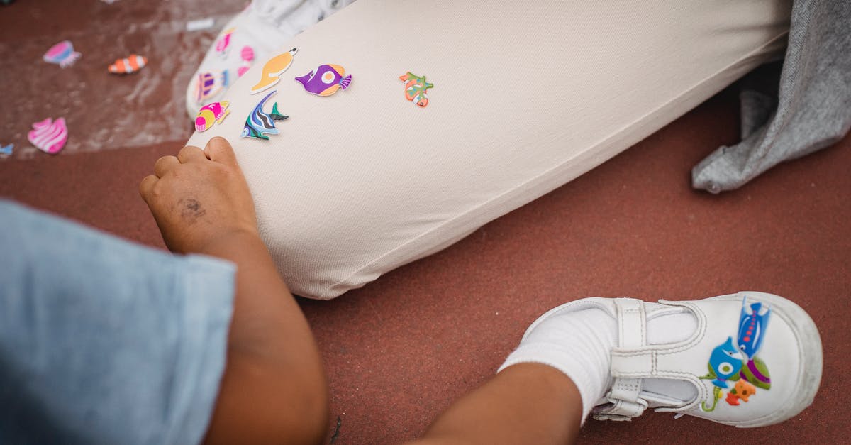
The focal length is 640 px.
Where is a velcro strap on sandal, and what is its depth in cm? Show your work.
Location: (620, 367)
Endpoints: (620, 419), (633, 299)
Apparent size = sqrt((633 - 620)**2 + (419 - 299)**2) = 121 px
True size ~ 6.7 cm
Distance from the camera = focal length * true size / apparent size = 640 * 6.7 / 121 = 35.4 cm
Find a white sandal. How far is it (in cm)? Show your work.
Location: (713, 358)
Endpoints: (524, 338), (820, 363)
Apparent size = sqrt((820 - 524)**2 + (363 - 338)**2) = 297 px
True size ~ 15.8 cm
Distance from the camera = focal length * true size / apparent size = 640 * 15.8 / 297 = 34.0 cm
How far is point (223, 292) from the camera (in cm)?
22.3
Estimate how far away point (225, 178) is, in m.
0.33
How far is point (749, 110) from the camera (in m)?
0.44
